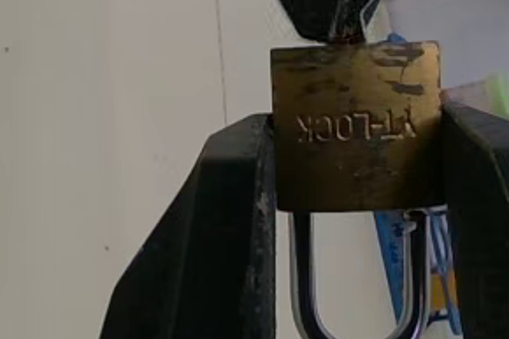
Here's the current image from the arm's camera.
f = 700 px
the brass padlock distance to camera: 0.098 metres
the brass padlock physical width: 0.024 metres
